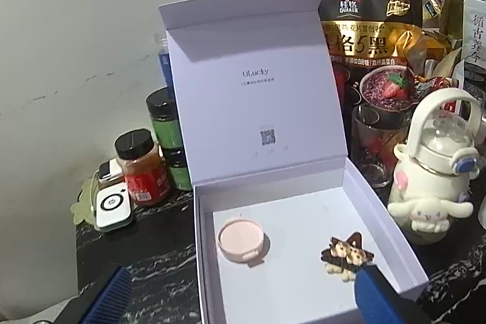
| shallower of the white bunny-themed bottle at [436, 165] and the lilac cardboard box at [252, 69] | white bunny-themed bottle |
| the round pink compact at [241, 238] span across (inches) | 2 |
| the round pink compact at [241, 238] camera distance (inches) | 15 |
